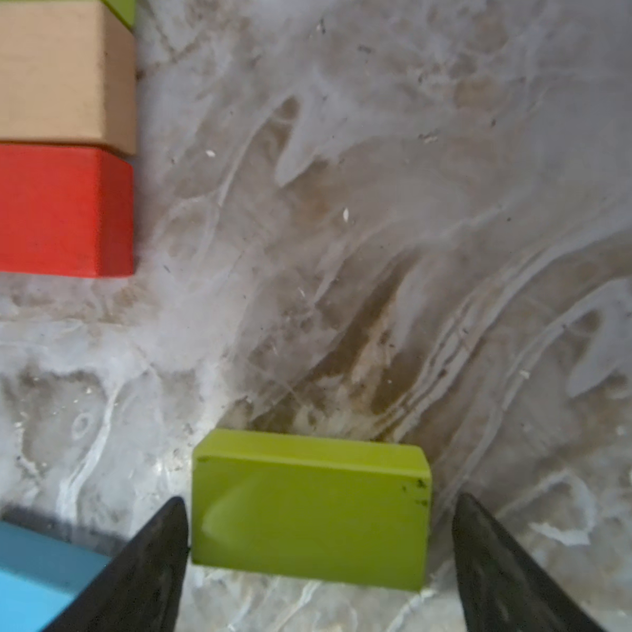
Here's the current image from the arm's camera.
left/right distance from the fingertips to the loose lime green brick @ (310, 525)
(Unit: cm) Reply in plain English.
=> Around 0.3 centimeters left.
